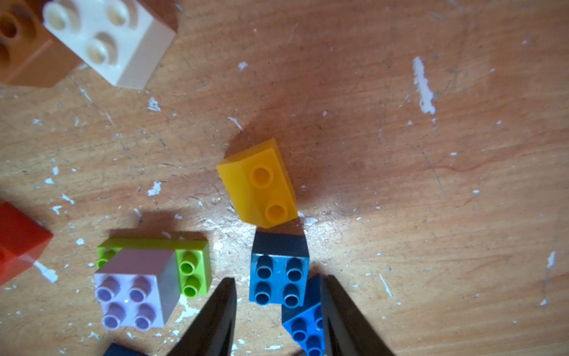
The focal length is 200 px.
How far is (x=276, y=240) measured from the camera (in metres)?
0.118

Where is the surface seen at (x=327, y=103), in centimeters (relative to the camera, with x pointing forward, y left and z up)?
(10.3, -2.6, 3.4)

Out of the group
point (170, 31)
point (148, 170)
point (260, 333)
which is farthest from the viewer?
point (260, 333)

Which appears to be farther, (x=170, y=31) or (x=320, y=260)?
(x=320, y=260)

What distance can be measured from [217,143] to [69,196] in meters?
0.098

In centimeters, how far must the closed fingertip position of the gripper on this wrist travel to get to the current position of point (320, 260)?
4.4

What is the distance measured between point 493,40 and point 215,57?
13.4 cm

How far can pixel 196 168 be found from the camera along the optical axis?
0.375 feet

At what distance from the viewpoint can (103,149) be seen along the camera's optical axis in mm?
112

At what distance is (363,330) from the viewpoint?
0.205 ft

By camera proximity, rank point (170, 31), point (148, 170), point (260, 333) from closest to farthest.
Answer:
1. point (170, 31)
2. point (148, 170)
3. point (260, 333)

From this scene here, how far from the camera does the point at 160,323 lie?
10.8 centimetres

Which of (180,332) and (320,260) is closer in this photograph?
(320,260)

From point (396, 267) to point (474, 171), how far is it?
0.070 m

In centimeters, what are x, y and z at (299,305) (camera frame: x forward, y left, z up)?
(11.1, -1.2, -6.8)

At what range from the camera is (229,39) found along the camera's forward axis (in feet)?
0.315

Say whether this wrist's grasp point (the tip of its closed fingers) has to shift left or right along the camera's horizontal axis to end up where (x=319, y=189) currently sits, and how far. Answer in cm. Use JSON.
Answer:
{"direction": "right", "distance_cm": 2.4}

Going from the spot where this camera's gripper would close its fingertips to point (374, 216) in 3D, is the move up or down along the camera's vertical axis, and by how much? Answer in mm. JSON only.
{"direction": "up", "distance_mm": 26}

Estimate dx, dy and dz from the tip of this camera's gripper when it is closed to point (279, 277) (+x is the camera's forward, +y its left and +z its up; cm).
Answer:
(1.4, 0.0, -0.2)

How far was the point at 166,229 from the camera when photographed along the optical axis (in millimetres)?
126

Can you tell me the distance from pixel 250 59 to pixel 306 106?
0.115ft

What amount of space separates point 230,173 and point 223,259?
0.222 feet

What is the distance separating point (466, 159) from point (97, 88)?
20.2cm

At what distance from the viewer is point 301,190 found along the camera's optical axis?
0.117m

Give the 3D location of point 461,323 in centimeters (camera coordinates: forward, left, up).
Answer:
(14.4, -13.3, -10.1)

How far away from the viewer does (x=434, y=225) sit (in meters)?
0.122

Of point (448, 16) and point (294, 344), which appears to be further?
point (294, 344)
